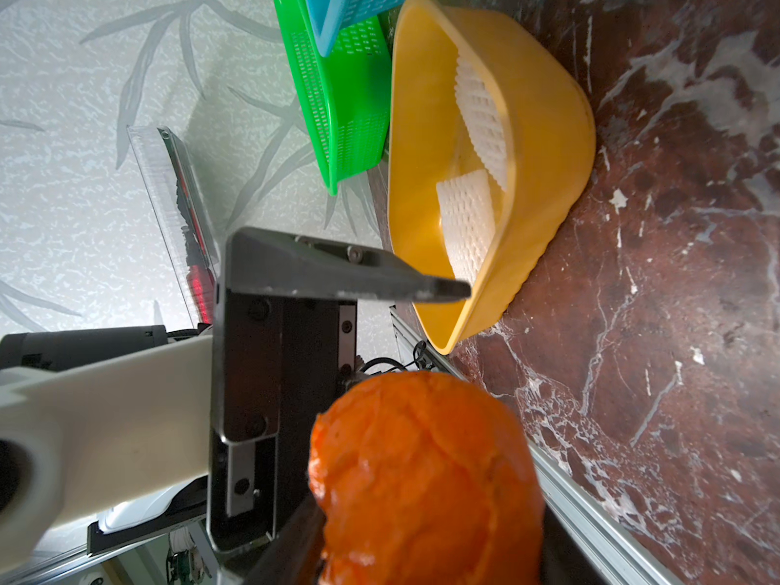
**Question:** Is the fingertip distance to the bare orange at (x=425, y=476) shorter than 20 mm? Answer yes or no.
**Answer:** No

